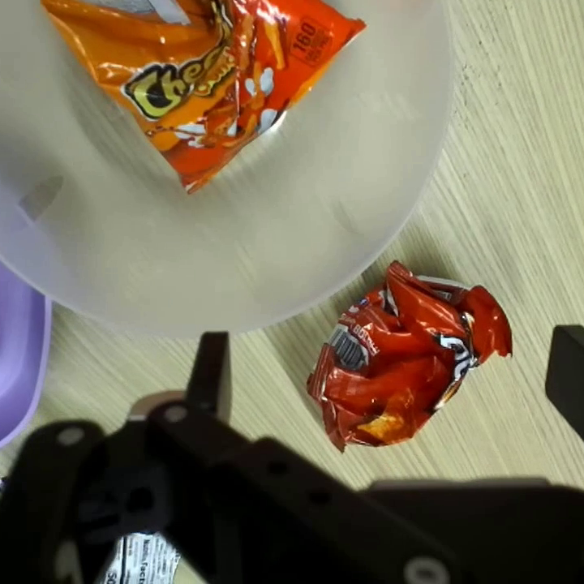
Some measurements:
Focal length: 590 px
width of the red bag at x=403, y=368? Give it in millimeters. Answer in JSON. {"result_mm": 76}
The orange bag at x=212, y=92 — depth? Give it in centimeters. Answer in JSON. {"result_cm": 25.5}
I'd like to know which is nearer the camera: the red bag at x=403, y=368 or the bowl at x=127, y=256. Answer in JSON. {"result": "bowl"}
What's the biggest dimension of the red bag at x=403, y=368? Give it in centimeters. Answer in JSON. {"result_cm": 11.7}
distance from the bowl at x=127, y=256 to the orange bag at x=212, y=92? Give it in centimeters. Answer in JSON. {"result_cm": 8.7}
